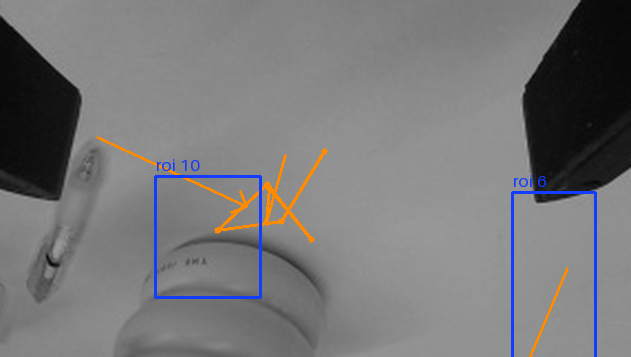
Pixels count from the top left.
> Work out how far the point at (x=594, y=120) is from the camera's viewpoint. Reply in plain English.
0.069 meters from the camera.
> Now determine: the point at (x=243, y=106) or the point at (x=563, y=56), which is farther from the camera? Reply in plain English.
Farther: the point at (x=243, y=106)
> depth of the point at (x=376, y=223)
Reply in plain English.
Maybe 0.233 meters.
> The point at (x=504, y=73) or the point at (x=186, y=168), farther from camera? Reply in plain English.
The point at (x=186, y=168) is further away.
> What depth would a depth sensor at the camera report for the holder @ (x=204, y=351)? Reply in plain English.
0.206 meters from the camera.
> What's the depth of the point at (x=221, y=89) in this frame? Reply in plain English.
I'd estimate 0.196 meters.
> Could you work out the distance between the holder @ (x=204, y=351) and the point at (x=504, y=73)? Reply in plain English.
My estimate is 0.166 meters.
